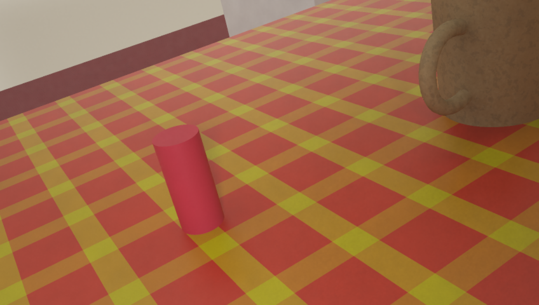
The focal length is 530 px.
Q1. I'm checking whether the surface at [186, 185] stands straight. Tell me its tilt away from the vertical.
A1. 0°

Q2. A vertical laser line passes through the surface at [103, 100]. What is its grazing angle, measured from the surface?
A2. 90°

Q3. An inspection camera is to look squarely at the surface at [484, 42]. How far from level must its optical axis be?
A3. 1°

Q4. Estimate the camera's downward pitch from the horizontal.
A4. 26°

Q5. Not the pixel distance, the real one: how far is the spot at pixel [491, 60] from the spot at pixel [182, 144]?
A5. 192 mm

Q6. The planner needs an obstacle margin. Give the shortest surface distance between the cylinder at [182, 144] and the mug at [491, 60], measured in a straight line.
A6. 132 mm

